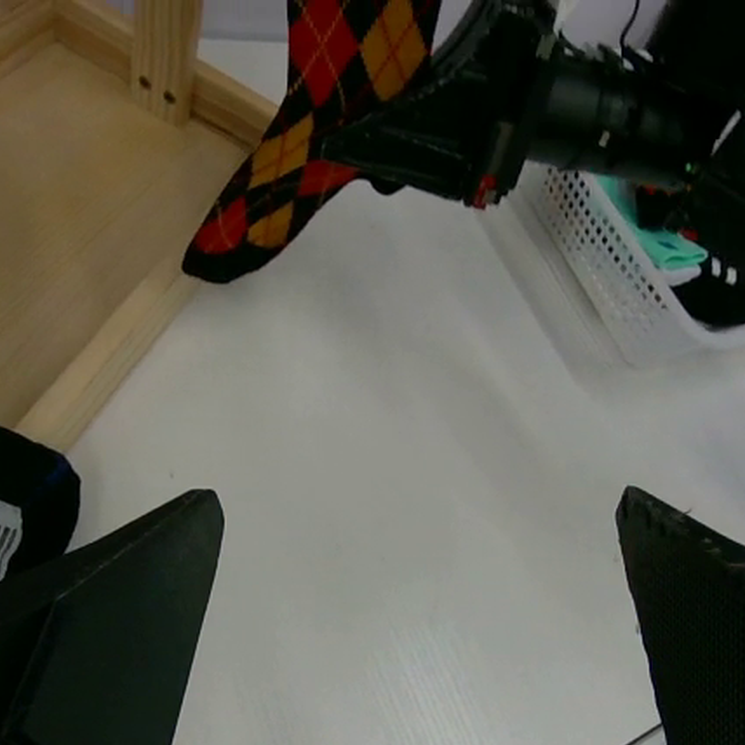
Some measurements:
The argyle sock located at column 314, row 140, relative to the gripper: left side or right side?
left
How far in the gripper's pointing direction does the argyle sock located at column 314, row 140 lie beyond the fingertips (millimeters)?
272
